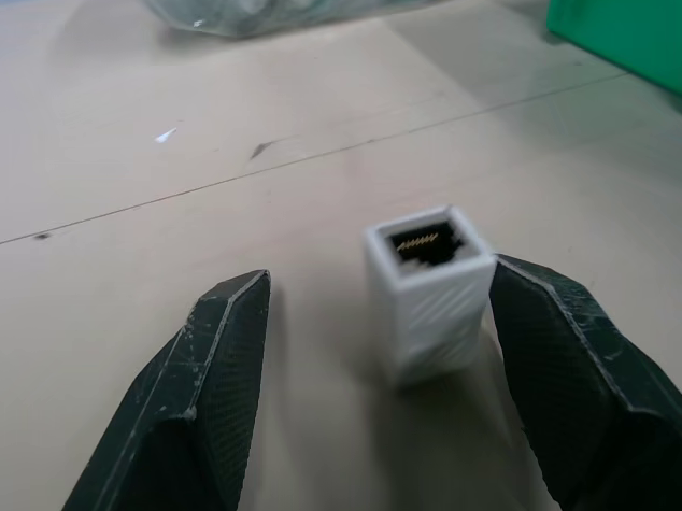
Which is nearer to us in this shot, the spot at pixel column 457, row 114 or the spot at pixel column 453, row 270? The spot at pixel column 453, row 270, by the look of it.
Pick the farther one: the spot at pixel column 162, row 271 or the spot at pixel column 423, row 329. I'd go with the spot at pixel column 162, row 271.
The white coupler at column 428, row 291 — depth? About 7.5 centimeters from the camera.
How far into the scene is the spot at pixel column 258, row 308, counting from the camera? Roughly 9.2 centimeters.
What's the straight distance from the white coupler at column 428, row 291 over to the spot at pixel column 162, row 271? It's about 8.4 centimeters.
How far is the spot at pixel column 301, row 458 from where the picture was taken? Close to 8.6 centimeters.
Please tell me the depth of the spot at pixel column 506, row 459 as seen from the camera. Depth: 8.0 centimeters.
